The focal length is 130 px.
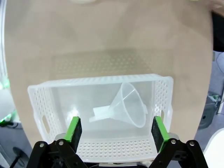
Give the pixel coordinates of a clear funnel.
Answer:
[127, 105]

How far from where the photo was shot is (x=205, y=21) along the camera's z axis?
0.786 ft

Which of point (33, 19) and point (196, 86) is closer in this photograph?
point (33, 19)

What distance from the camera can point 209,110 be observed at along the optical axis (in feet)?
2.791

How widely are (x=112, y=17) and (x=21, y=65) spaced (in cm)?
26.7

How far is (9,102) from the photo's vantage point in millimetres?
419

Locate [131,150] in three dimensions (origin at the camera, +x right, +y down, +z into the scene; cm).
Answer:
(4.8, 17.2, 30.3)

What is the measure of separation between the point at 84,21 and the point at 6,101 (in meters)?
0.476

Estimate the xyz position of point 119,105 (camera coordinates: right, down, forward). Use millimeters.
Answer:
(17, 47, 311)

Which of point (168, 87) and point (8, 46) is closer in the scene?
point (168, 87)

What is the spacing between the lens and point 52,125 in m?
0.297

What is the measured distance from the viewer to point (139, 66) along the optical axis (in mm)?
281

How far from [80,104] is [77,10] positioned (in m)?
0.228

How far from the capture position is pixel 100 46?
267mm

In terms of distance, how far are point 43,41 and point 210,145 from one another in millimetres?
712

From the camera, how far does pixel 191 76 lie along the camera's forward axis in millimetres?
287

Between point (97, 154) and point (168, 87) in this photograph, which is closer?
point (168, 87)

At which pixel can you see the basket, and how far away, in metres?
(98, 82), 0.221 metres

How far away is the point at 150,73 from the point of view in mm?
286
